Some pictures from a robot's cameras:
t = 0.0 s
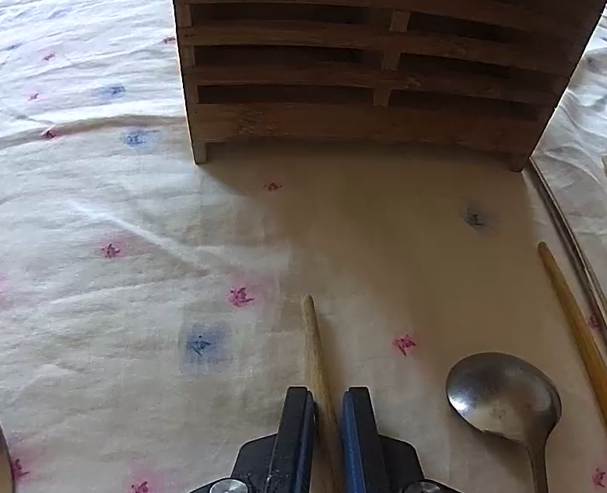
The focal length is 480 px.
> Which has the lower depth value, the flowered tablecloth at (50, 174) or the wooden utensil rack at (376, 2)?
Of the flowered tablecloth at (50, 174) and the wooden utensil rack at (376, 2), the one in front from the camera's view is the wooden utensil rack.
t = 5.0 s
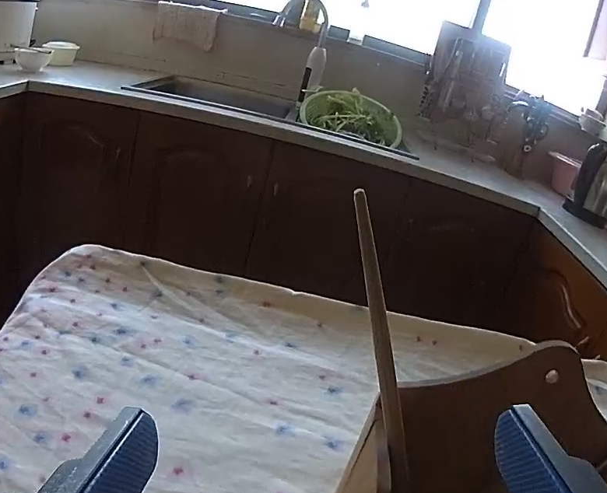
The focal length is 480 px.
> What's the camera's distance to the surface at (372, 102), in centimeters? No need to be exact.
The surface at (372, 102) lies at roughly 144 cm from the camera.
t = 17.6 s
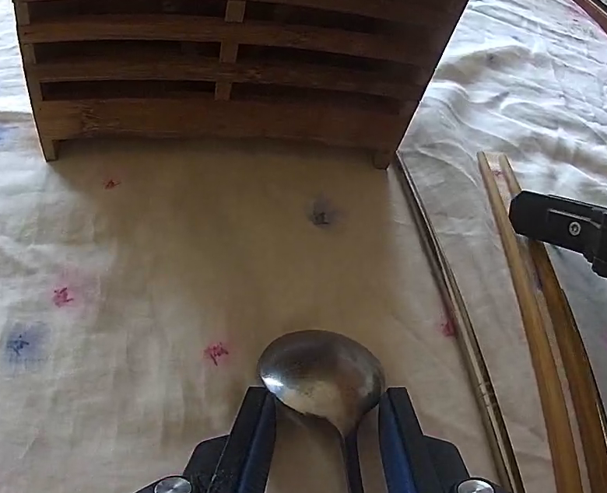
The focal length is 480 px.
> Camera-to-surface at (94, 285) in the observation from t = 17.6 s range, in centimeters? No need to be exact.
Seen from the camera, the surface at (94, 285) in the observation from t = 17.6 s lies at a depth of 13 cm.
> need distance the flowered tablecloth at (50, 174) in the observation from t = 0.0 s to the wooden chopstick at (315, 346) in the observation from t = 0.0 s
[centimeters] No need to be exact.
The Euclidean distance from the flowered tablecloth at (50, 174) in the observation from t = 0.0 s to the wooden chopstick at (315, 346) in the observation from t = 0.0 s measures 12 cm.
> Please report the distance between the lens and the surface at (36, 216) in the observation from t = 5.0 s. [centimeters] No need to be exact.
The scene depth at the surface at (36, 216) in the observation from t = 5.0 s is 123 cm.
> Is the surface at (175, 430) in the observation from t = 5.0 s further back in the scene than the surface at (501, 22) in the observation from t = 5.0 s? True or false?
false
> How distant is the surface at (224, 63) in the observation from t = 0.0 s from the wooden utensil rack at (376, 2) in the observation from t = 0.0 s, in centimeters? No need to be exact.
Going straight from the wooden utensil rack at (376, 2) in the observation from t = 0.0 s to the surface at (224, 63) in the observation from t = 0.0 s covers 5 cm.
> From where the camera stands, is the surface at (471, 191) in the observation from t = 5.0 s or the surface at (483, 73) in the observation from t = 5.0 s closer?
Between the surface at (483, 73) in the observation from t = 5.0 s and the surface at (471, 191) in the observation from t = 5.0 s, the nearer to the camera turns out to be the surface at (471, 191) in the observation from t = 5.0 s.
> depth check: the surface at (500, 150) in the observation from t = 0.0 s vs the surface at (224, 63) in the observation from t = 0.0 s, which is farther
As for the surface at (500, 150) in the observation from t = 0.0 s and the surface at (224, 63) in the observation from t = 0.0 s, the farther away is the surface at (500, 150) in the observation from t = 0.0 s.
